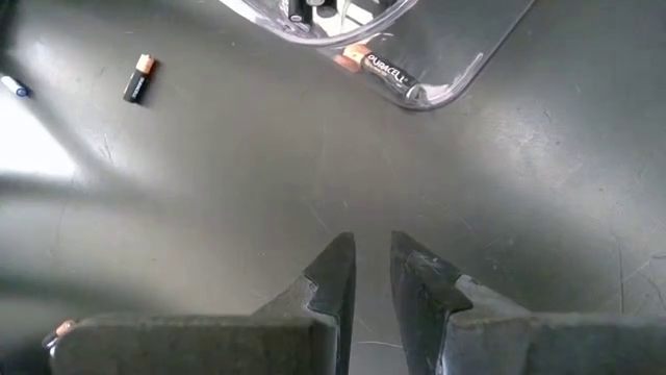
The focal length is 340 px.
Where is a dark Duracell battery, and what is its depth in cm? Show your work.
Location: (137, 83)
Edge pixels: (129, 101), (149, 55)
Span in the image = √((149 - 129)² + (101 - 55)²) = 50 px
Physical span ≈ 4.5 cm
Depth = focal length × physical span / span in the image = 340 × 4.5 / 50 = 30.6 cm
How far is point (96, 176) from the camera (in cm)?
32.0
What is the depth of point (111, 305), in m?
0.296
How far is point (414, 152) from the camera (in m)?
0.185
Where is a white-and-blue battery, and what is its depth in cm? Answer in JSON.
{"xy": [13, 84], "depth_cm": 38.4}
